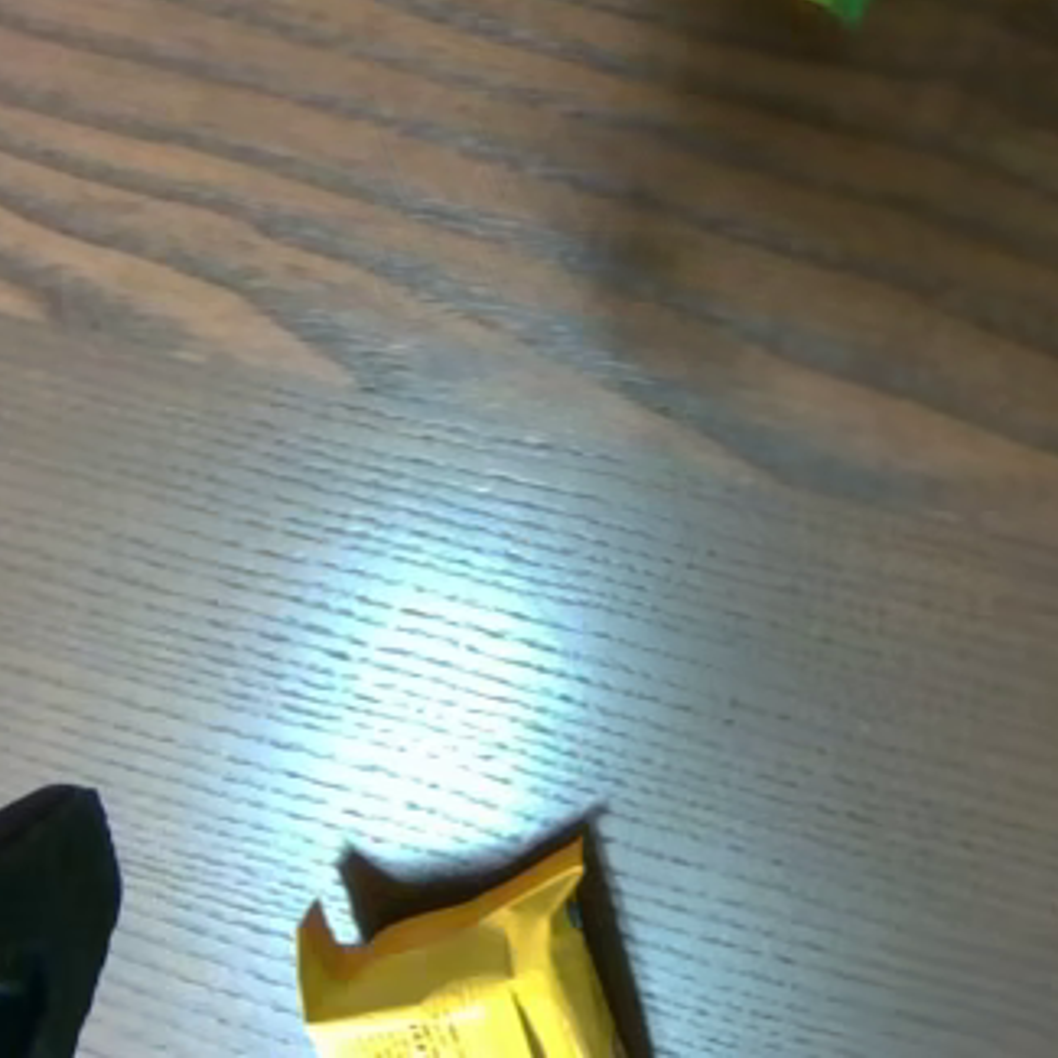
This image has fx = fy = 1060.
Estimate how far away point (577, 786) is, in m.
0.20
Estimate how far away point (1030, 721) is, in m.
0.19
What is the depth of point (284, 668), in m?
0.20
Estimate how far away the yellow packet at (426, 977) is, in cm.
19.3
